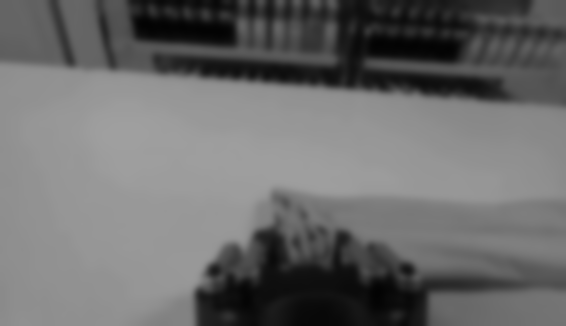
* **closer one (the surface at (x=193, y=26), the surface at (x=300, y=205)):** surface at (x=300, y=205)
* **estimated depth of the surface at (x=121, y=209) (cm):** 27.2
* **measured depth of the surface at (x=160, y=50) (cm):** 119.3
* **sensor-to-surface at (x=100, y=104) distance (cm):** 44.7
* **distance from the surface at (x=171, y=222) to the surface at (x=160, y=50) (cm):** 114.5
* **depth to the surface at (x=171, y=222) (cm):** 26.5
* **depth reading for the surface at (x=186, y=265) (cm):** 23.5
